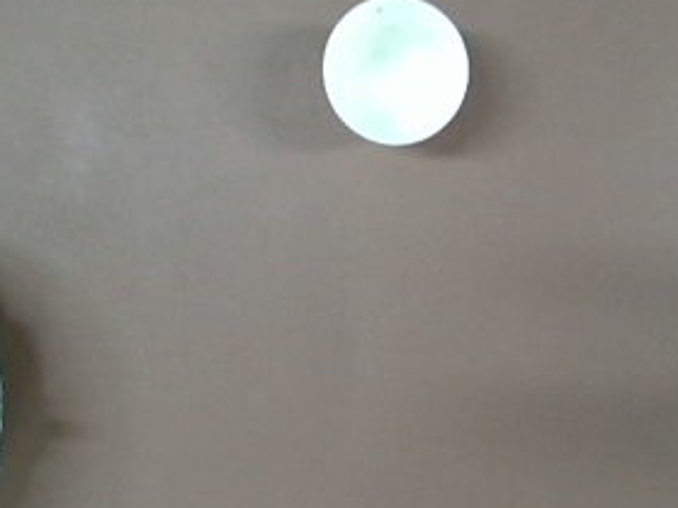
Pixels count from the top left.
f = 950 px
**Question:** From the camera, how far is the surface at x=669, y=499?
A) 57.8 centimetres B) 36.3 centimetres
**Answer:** A

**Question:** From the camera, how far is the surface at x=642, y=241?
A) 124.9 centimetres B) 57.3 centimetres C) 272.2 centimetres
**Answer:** B

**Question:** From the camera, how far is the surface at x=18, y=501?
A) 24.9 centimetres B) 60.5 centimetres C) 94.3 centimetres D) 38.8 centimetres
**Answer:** B

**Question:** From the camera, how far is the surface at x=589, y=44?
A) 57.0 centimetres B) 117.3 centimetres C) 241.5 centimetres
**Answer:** A

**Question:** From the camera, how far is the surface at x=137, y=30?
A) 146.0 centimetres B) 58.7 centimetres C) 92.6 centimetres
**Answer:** B

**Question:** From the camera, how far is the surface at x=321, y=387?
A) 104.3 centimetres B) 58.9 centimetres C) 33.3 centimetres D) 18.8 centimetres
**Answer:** B

